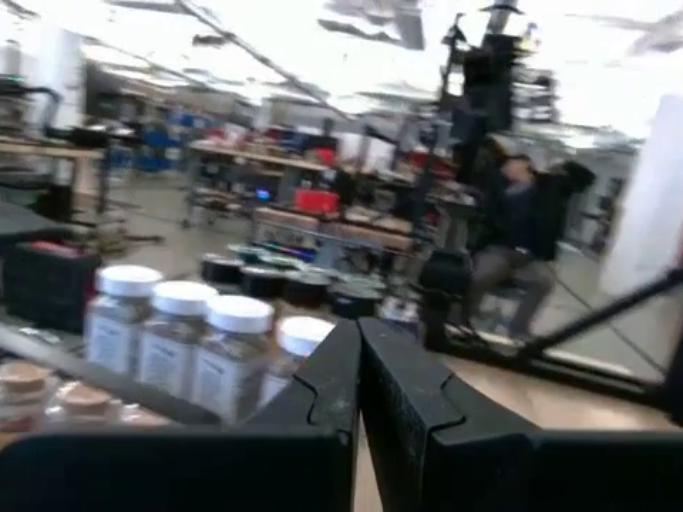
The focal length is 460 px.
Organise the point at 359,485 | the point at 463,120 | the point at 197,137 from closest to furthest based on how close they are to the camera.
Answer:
1. the point at 359,485
2. the point at 463,120
3. the point at 197,137

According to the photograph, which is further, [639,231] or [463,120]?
[639,231]

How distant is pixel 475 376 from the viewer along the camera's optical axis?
694 mm

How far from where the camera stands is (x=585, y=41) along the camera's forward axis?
3.47 m

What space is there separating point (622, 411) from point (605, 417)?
4.8 cm

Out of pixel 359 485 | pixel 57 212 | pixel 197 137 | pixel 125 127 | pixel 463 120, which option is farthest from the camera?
pixel 197 137

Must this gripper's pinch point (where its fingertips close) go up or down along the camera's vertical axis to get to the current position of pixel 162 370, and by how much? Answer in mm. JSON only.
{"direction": "down", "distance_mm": 64}

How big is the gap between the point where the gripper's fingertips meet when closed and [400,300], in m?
0.67

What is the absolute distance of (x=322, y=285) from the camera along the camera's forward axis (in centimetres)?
41.9

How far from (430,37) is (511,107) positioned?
144.40 inches

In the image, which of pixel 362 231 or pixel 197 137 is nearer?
pixel 362 231

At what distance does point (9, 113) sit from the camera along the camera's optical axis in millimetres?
3286

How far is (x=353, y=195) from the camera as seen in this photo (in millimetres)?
2247

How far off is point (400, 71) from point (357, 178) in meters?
2.10

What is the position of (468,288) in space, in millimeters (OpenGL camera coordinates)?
(201, -51, -741)

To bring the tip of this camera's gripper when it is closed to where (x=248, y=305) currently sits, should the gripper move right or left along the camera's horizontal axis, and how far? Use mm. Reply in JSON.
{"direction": "left", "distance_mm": 73}

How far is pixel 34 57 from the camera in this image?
3522 millimetres

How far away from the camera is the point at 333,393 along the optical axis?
69 mm

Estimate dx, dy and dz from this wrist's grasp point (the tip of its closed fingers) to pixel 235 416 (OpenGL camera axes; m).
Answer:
(-0.079, -0.093, -0.210)

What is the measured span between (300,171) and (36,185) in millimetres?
1904

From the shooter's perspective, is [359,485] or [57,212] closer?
[359,485]

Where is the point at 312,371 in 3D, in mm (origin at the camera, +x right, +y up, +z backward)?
(-5, -19, -77)

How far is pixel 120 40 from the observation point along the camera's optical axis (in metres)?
4.03

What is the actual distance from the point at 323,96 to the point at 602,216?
2.56 metres

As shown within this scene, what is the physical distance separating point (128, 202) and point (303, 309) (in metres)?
4.21

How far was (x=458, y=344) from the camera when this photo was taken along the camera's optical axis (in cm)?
76.5

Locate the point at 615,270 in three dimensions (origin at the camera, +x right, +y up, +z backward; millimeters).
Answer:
(2102, -115, -3632)
